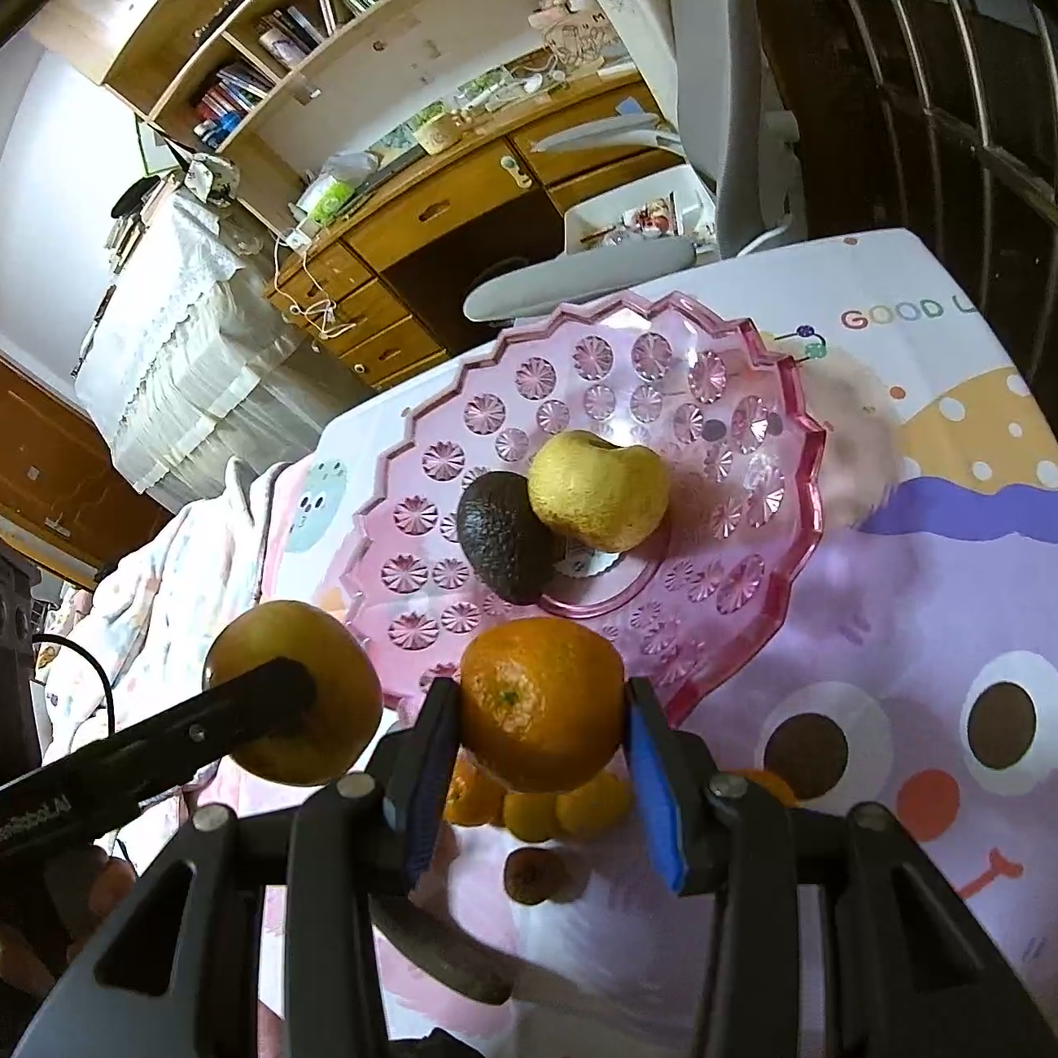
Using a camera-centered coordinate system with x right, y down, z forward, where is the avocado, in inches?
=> (-0.6, -0.2, 10.7)
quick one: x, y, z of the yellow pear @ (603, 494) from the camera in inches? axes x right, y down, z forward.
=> (1.2, -1.2, 9.1)
